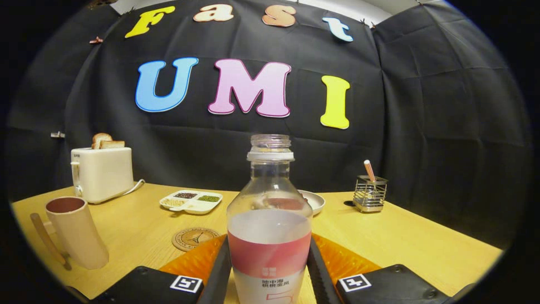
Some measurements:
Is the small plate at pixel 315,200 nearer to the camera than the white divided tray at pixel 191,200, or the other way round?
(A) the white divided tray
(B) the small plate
(A)
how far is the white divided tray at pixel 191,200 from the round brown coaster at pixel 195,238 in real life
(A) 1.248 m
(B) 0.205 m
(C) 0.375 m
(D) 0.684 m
(B)
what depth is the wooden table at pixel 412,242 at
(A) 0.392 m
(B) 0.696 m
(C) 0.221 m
(C)
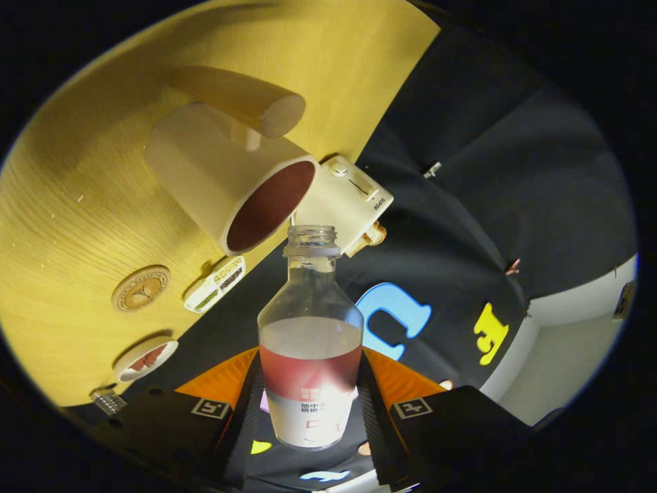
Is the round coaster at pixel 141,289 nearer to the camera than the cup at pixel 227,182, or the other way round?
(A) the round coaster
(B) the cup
(B)
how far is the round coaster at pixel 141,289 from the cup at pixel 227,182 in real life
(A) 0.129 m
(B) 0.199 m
(B)
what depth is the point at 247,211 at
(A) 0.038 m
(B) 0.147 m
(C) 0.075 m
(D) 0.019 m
(B)
